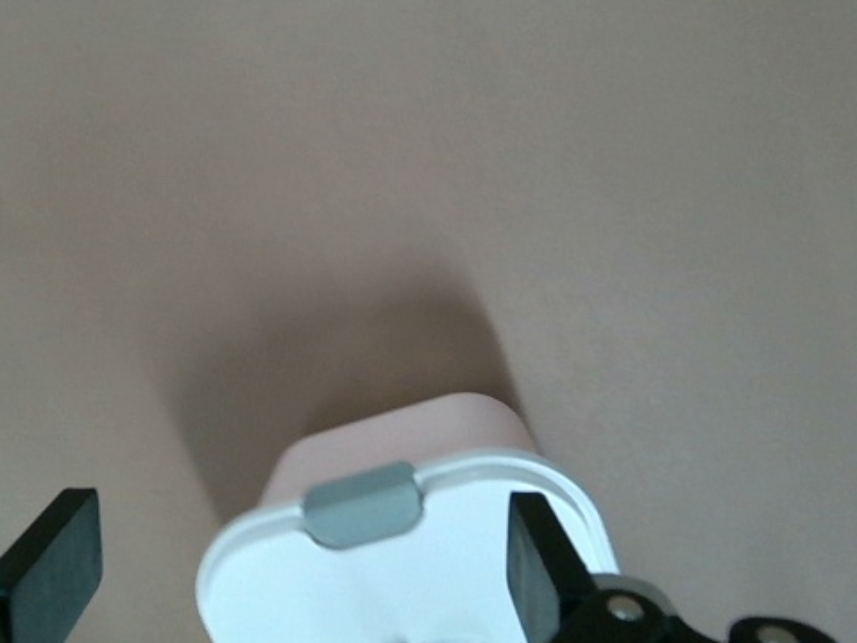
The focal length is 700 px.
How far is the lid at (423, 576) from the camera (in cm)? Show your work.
True size ≈ 23.5 cm
Endpoints: (201, 612), (609, 547)
Size in the image = √((609 - 201)² + (612 - 547)²) = 413 px
Depth = focal length · true size / size in the image = 700 · 23.5 / 413 = 39.8 cm
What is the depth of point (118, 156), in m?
0.490
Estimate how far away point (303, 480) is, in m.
0.438
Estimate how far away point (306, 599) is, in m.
0.394
